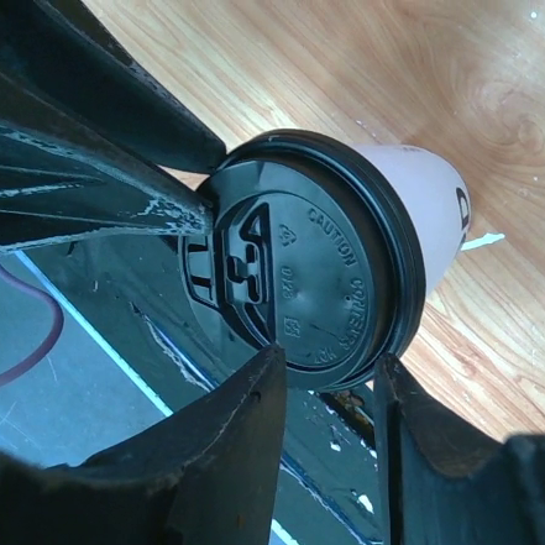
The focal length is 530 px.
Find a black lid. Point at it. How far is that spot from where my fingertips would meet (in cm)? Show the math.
Where the fingertips would meet: pixel (328, 358), depth ≈ 14.9 cm
Black lid: pixel (305, 271), depth ≈ 16.3 cm
Ahead = object depth − fingertip depth = 16.3 − 14.9 = 1.4 cm
Right of the fingertips ≈ -0.7 cm
Down from the fingertips ≈ -2.5 cm
Total distance = √(ahead² + right² + down²) = √(1.4² + (-0.7)² + (-2.5)²) = 2.9 cm
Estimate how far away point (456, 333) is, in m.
0.282
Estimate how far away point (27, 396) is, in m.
0.514
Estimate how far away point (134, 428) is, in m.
0.446
